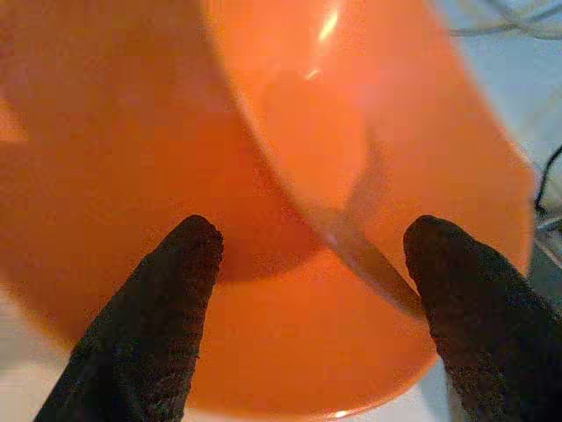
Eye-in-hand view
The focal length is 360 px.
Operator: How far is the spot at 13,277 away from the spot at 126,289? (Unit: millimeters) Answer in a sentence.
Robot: distance from the spot at 13,277 to the spot at 126,289 is roughly 28 millimeters
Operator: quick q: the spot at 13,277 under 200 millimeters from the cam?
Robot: Yep.
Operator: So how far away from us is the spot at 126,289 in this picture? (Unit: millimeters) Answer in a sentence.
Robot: The camera sees the spot at 126,289 at a depth of 67 millimeters.
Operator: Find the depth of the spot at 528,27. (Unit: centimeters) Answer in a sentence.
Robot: The spot at 528,27 sits 38.5 centimeters from the camera.
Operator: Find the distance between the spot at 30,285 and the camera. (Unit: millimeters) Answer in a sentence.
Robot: From the lens, the spot at 30,285 is about 76 millimeters away.
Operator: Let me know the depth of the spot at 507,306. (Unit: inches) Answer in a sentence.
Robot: Relative to the camera, the spot at 507,306 sits at a depth of 2.5 inches.
